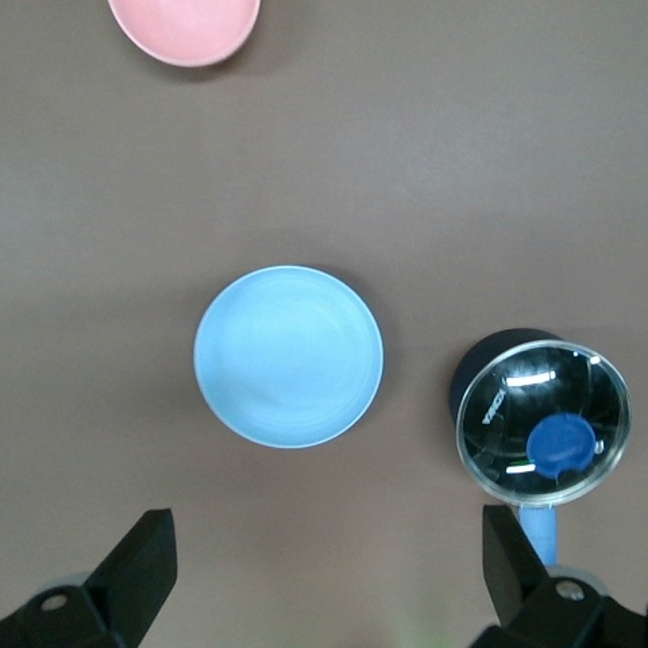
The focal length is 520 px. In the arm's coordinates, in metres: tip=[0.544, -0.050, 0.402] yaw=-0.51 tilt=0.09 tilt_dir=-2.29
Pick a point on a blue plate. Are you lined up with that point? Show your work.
Blue plate: at (289, 351)
Where the gripper would land: (356, 306)
Offset right in the picture ~ -0.075 m
Offset up in the picture ~ -0.050 m
Picture right, in the arm's axes = (cos(yaw), sin(yaw)) = (cos(-0.51), sin(-0.51)) = (0.873, -0.488)
Picture up, in the arm's axes = (-sin(yaw), cos(yaw)) = (0.488, 0.873)
Move = offset right * picture right + offset up * picture up = -0.075 * (0.873, -0.488) + (-0.050) * (0.488, 0.873) = (-0.090, -0.007) m
Goal = tip + move = (0.544, -0.050) + (-0.090, -0.007) = (0.454, -0.057) m
Length of the move = sqrt((-0.090)**2 + (-0.007)**2) = 0.090 m
Lined up (within 0.02 m)? 0.090 >= 0.02, so no
